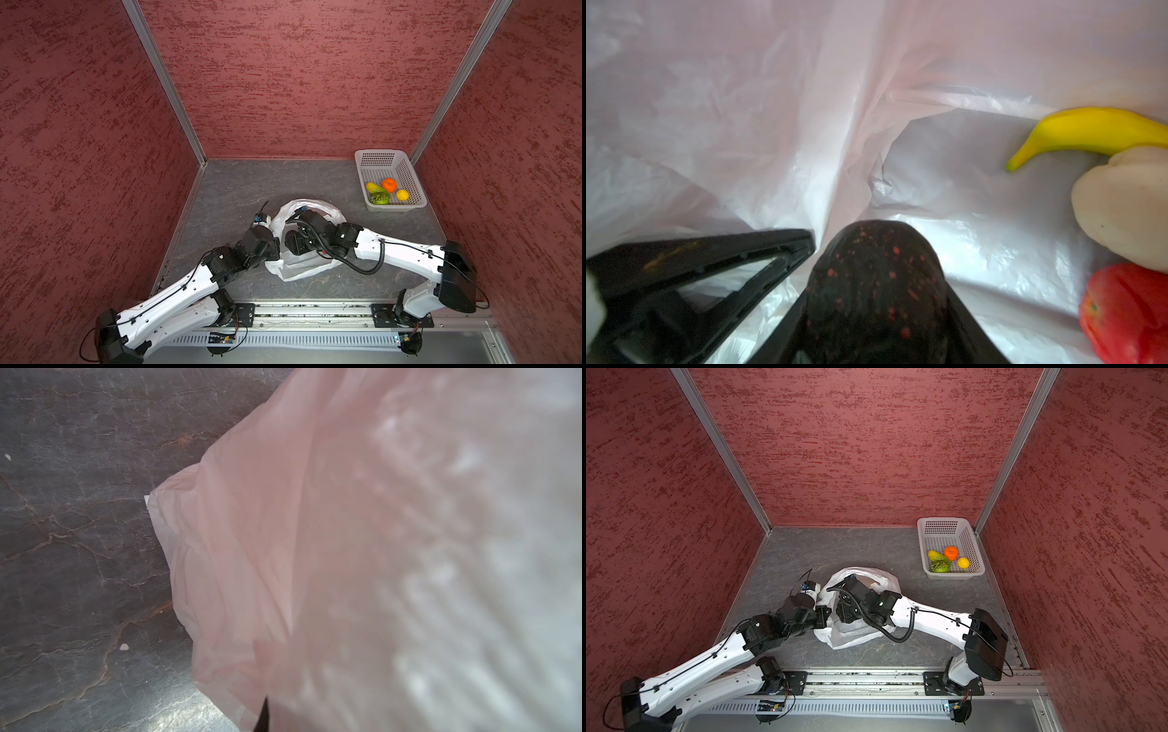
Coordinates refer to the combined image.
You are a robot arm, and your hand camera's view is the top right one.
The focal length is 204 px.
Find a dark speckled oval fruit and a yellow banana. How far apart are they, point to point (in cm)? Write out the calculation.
Dark speckled oval fruit: pixel (875, 300), depth: about 6.2 cm
Yellow banana: pixel (1096, 133), depth: about 17.0 cm
Offset across the image: about 19.8 cm
Depth offset = 17.0 - 6.2 = 10.8 cm
Total distance = sqrt(offset across the image^2 + depth offset^2) = sqrt(19.8^2 + 10.8^2) = 22.6 cm
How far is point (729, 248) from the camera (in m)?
0.090
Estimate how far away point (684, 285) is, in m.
0.080
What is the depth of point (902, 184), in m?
0.249
